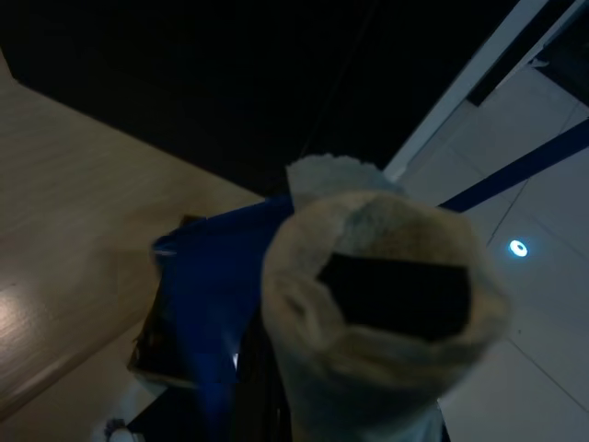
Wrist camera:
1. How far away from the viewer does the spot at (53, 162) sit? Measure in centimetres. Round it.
Close to 84 centimetres.
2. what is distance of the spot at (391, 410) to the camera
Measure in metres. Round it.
Around 0.07 metres.
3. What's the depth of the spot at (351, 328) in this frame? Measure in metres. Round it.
Looks like 0.07 metres.
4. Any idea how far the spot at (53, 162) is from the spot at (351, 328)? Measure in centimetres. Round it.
That's roughly 96 centimetres.
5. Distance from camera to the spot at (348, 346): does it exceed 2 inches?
yes
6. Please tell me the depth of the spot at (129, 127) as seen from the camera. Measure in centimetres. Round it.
Maybe 91 centimetres.
